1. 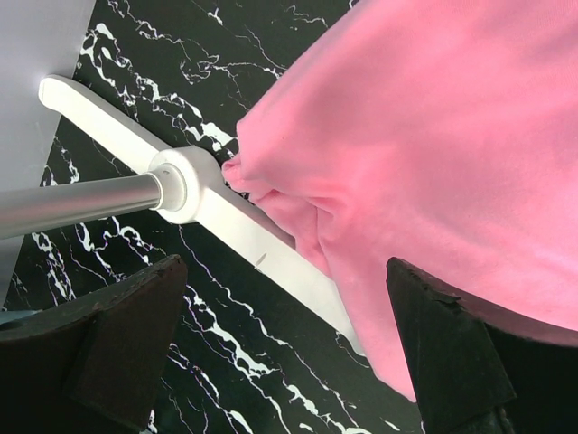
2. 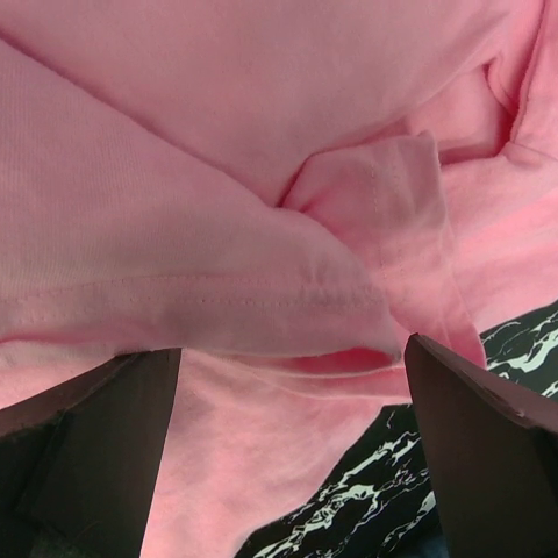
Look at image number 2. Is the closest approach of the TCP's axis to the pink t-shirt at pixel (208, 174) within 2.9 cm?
No
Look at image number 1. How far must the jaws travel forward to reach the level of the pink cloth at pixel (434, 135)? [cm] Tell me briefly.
The pink cloth at pixel (434, 135): 5.6 cm.
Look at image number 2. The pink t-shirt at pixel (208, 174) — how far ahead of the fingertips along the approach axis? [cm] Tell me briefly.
Approximately 1.6 cm.
